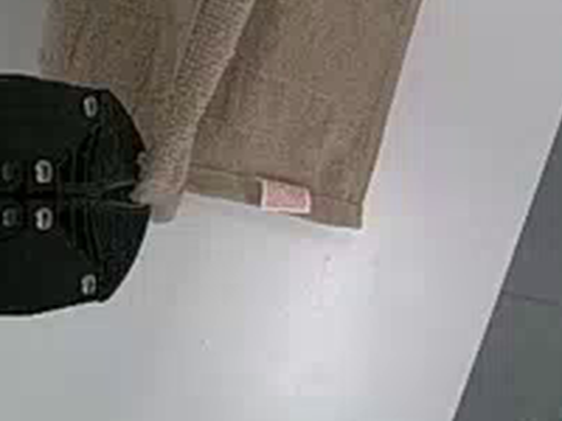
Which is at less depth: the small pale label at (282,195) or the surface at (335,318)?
That's the small pale label at (282,195).
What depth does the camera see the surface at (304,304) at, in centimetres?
Close to 36.6 centimetres.
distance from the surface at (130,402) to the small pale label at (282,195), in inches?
Best guess: 5.3 inches.
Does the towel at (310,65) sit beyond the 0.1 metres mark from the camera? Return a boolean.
true
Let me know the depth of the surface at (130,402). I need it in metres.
It's about 0.333 metres away.
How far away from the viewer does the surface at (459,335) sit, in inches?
Approximately 16.9 inches.
